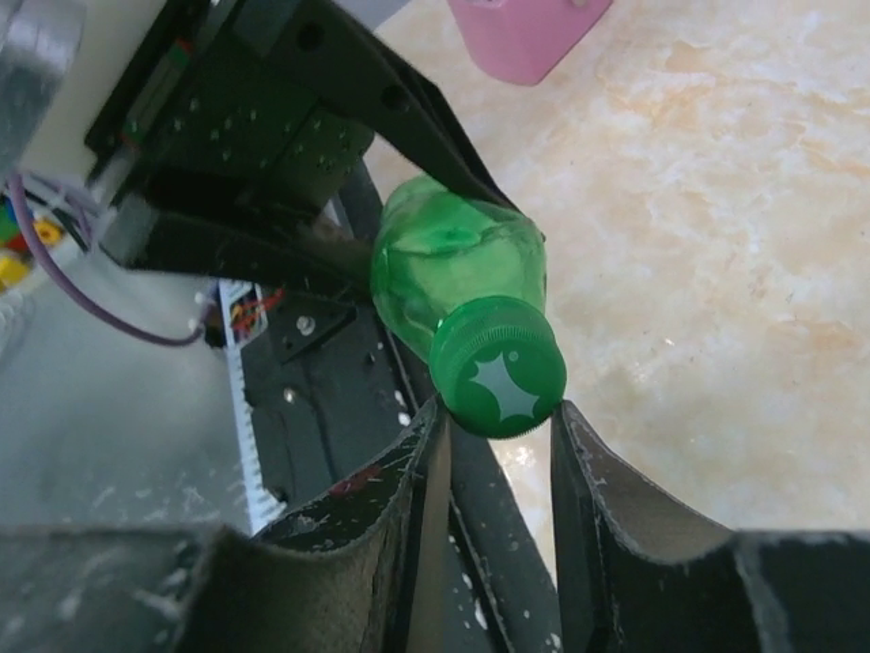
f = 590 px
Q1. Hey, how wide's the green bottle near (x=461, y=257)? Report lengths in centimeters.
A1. 4.9 cm.

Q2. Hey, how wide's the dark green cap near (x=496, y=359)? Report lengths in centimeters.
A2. 2.9 cm.

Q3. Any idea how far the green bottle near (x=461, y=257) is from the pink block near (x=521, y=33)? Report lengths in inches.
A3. 13.1 in.

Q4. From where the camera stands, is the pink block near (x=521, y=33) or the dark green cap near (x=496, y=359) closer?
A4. The dark green cap.

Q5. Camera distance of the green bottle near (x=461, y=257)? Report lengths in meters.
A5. 0.166 m.

